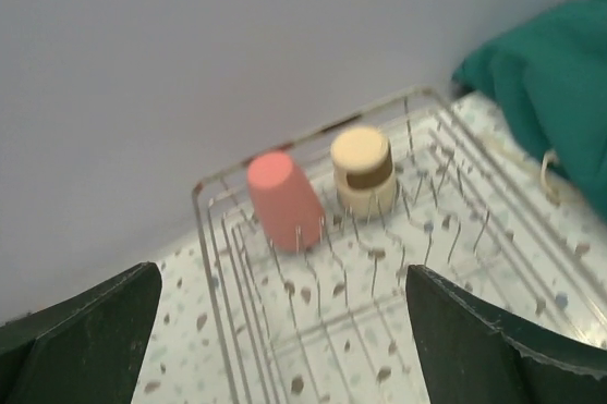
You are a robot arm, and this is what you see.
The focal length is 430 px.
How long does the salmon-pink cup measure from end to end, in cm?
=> Somewhere around 12.2 centimeters.
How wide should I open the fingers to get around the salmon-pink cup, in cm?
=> Roughly 6.9 centimeters.
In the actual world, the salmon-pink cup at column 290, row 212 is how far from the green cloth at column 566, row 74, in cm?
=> They're about 37.2 centimeters apart.
